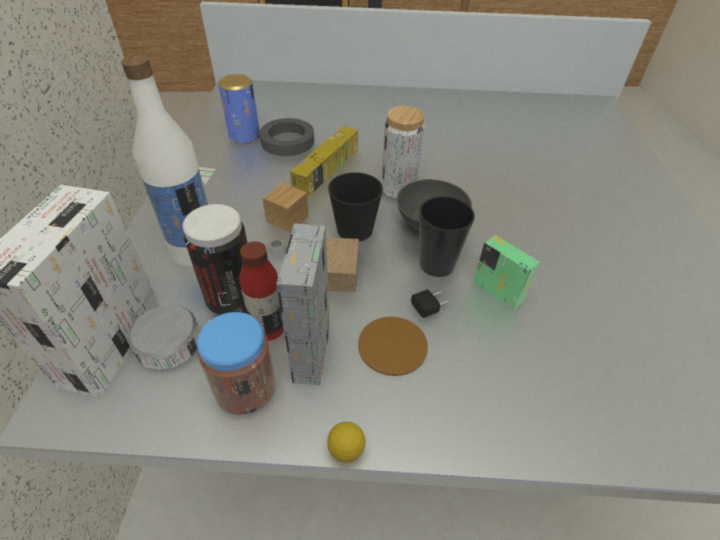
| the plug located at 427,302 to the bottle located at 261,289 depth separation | 0.099 metres |
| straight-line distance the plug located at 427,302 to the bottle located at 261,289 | 0.236 metres |
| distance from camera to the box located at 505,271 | 0.660 metres |
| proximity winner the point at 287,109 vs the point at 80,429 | the point at 80,429 |
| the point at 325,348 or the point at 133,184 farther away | the point at 133,184 |
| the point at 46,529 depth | 0.995 metres |
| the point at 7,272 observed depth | 0.442 metres |
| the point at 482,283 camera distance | 0.708 metres |
